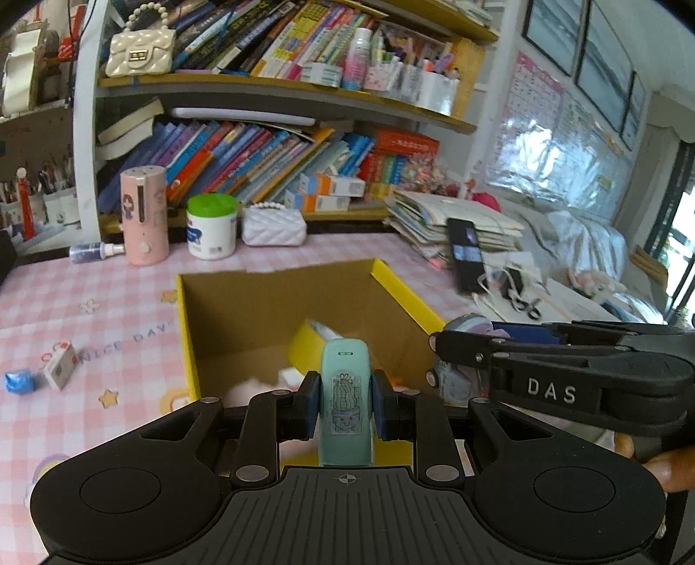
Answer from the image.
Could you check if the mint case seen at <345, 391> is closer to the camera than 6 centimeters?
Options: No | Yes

No

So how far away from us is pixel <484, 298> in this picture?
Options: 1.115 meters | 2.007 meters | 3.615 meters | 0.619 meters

0.619 meters

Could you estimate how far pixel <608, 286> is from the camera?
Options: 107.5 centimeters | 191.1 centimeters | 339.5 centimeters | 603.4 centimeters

107.5 centimeters

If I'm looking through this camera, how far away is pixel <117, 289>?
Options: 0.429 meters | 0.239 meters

0.429 meters

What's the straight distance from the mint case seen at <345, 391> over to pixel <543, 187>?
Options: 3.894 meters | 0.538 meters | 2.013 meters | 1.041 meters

2.013 meters

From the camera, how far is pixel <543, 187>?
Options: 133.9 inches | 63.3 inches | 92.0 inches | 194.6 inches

63.3 inches

